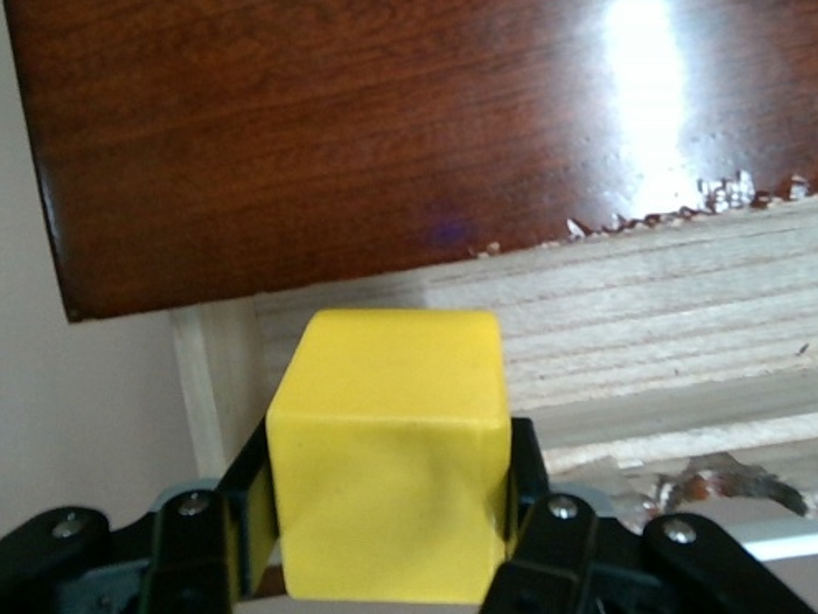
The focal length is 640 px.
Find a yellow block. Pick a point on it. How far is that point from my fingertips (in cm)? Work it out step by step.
Where the fingertips would meet: pixel (400, 452), depth ≈ 16.4 cm
Yellow block: pixel (390, 425), depth ≈ 12.9 cm
Forward = object depth - fingertip depth = 12.9 - 16.4 = -3.5 cm
Right of the fingertips ≈ 0.0 cm
Down from the fingertips ≈ -1.8 cm
Distance = √(forward² + right² + down²) = √((-3.5)² + 0.0² + (-1.8)²) = 3.9 cm
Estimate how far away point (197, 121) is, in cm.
16.0
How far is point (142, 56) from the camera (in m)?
0.16
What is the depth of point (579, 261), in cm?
24.8
